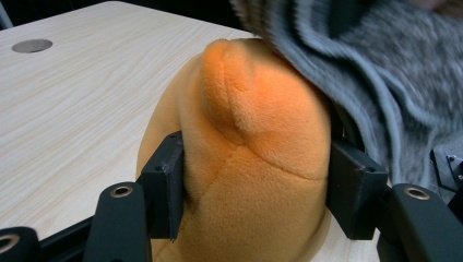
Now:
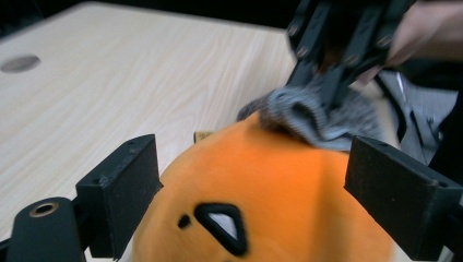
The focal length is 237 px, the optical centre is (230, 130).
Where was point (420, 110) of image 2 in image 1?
[440, 149]
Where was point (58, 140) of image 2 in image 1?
[48, 121]
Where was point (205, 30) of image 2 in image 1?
[221, 34]
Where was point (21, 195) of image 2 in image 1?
out of view
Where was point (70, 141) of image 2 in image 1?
[60, 123]
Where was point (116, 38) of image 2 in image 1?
[130, 32]
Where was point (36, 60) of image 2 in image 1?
[50, 44]
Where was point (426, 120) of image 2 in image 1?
[445, 157]
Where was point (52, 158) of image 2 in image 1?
[37, 138]
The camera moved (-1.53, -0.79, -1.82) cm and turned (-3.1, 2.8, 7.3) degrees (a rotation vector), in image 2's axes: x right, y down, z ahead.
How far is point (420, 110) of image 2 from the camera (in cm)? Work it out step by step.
In image 1: (440, 149)
Lens distortion: small
Corrected for the turn = (440, 149) rotated by (3.1, -2.8, -7.3) degrees = (420, 111)
Parallax in y = 111 − 110 = 1 px, too small to triangulate
Depth ≈ 134.2 cm
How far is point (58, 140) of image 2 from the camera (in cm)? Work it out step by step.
In image 1: (48, 121)
Lens distortion: small
Corrected for the turn = (48, 121) rotated by (3.1, -2.8, -7.3) degrees = (28, 132)
Parallax in x = 28 − 58 = -30 px
Pixels from centre = 28 − 230 = -202 px
Depth = (focal length × move right − pixels from centre × move ahead) ÷ parallax = (237 × (-1.53) − (-202) × (-1.82)) ÷ (-30) = (-362.61 − 367.64) ÷ (-30) = -730.25 ÷ (-30) = 24.3 cm
